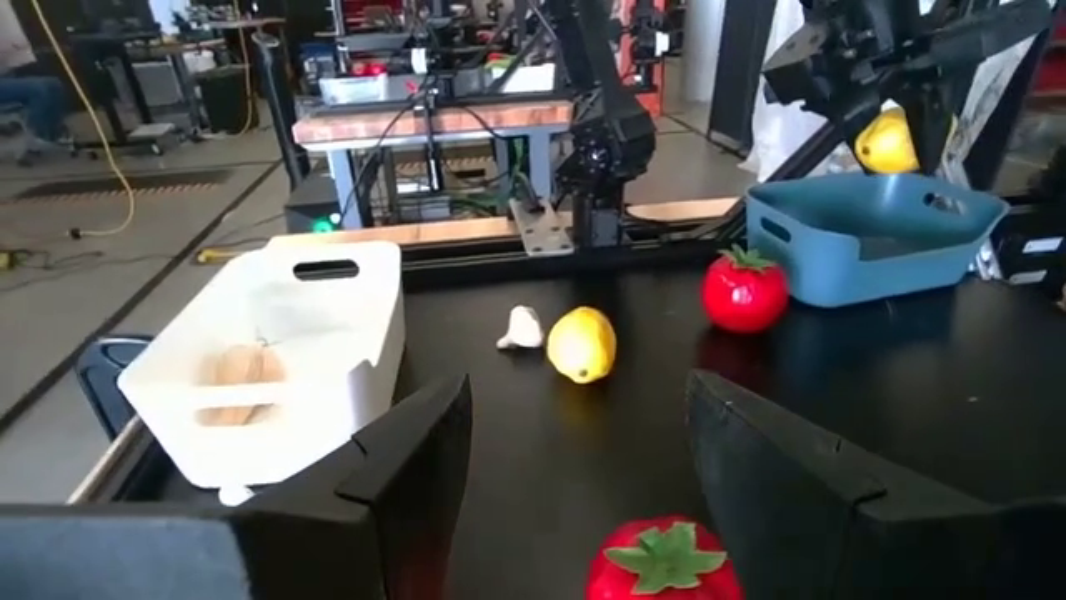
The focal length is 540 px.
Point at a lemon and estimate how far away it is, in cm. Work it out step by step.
Location: (583, 342)
Edge pixels: (558, 320), (609, 371)
Size in pixels = sqrt((609 - 558)^2 + (371 - 320)^2) = 72 px
True size: about 5.4 cm
Depth = focal length * true size / size in pixels = 540 * 5.4 / 72 = 40.5 cm
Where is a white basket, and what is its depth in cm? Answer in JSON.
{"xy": [327, 322], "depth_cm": 48.1}
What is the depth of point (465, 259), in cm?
58.5
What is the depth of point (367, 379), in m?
0.324
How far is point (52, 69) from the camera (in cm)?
394.2
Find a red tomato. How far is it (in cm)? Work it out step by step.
Location: (745, 285)
Edge pixels: (703, 290), (787, 290)
Size in pixels = 787 - 703 = 84 px
True size: about 6.5 cm
Depth = focal length * true size / size in pixels = 540 * 6.5 / 84 = 41.8 cm
